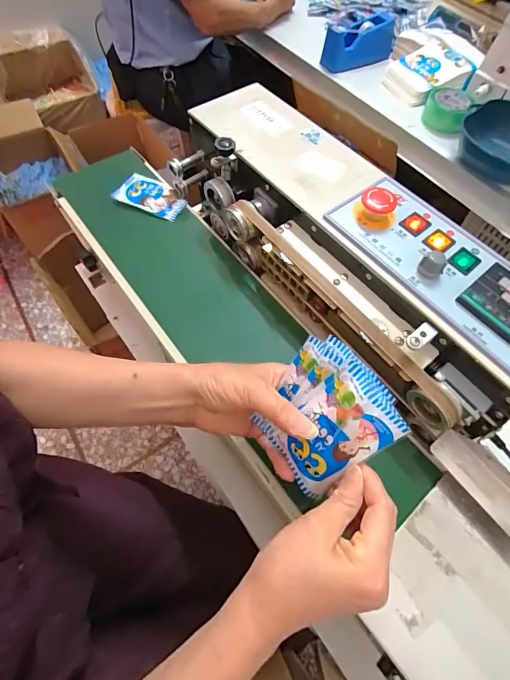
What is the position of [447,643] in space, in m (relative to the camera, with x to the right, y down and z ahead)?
(0.161, 0.248, 0.343)

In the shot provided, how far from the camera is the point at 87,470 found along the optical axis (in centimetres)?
55.9

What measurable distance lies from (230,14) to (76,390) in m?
1.142

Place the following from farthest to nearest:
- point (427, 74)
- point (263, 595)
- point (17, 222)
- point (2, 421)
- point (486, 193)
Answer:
point (17, 222) → point (427, 74) → point (486, 193) → point (2, 421) → point (263, 595)

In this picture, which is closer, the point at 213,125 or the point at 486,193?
the point at 213,125

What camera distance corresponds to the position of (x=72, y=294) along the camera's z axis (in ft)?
3.456

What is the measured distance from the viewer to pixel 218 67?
1128 millimetres

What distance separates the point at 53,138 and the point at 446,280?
1596 millimetres

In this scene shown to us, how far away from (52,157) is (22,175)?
13.1 centimetres

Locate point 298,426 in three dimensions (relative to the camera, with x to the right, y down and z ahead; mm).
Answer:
(35, 64, 302)

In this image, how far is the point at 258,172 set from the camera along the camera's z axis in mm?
453

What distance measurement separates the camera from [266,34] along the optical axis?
1.029 metres

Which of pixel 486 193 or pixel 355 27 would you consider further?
pixel 355 27

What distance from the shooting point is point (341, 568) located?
0.257m

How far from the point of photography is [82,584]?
46.4 cm

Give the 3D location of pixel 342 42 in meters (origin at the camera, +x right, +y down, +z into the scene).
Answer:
(0.241, -0.822, 0.926)

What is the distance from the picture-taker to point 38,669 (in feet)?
1.215

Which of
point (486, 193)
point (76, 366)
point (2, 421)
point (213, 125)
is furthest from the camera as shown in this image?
point (486, 193)

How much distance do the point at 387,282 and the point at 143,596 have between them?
1.607ft

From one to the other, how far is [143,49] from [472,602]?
4.243 ft

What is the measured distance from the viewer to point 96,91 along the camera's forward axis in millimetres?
1591

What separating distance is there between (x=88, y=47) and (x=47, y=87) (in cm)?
29.0

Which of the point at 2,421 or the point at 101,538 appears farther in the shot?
the point at 101,538
